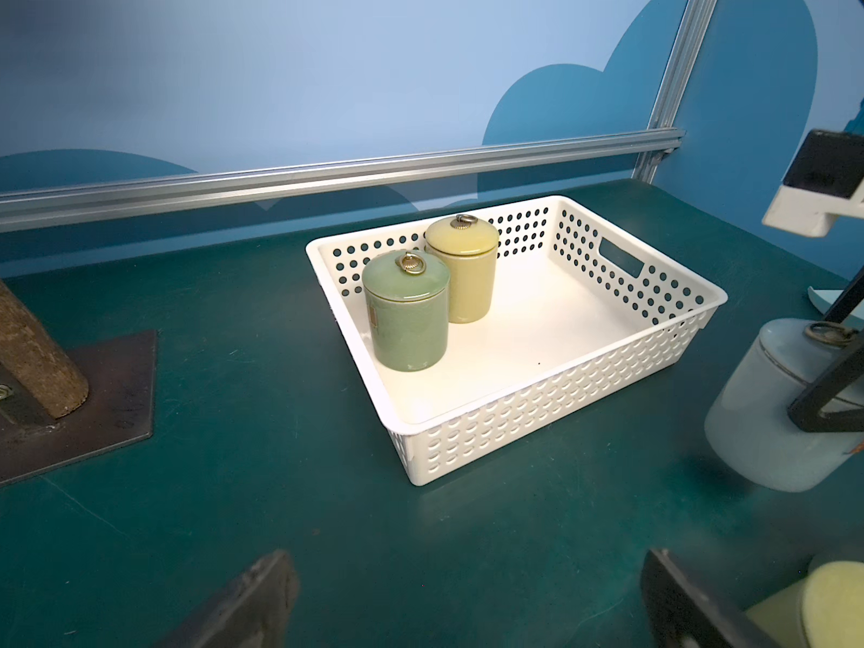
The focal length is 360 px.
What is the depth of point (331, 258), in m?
0.38
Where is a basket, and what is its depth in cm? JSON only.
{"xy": [600, 311], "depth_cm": 42.3}
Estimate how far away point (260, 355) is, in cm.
35.2
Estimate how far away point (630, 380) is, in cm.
34.8
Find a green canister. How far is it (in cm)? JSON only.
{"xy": [406, 279], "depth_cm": 30.4}
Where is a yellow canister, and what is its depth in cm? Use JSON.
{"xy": [460, 237], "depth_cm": 35.6}
